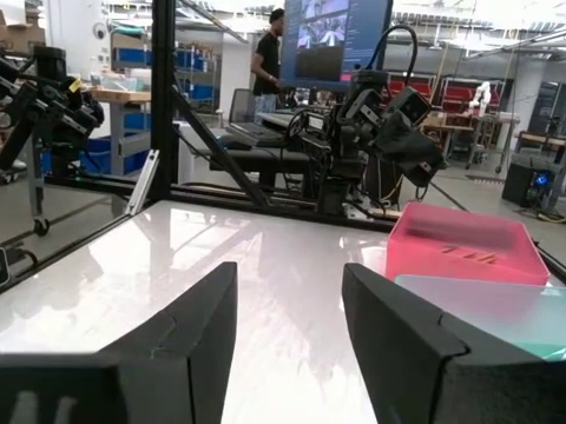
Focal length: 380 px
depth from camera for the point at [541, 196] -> It's 4.19 m away.
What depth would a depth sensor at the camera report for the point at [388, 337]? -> 0.08 m.
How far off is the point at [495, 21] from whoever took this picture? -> Somewhere near 4.74 m.
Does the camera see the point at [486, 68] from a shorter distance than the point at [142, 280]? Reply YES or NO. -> NO
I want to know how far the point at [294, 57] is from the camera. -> Roughly 1.54 m.
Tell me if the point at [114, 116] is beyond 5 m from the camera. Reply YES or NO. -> NO
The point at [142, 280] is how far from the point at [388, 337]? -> Around 0.49 m, point to point.
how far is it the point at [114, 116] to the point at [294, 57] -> roughly 1.26 m
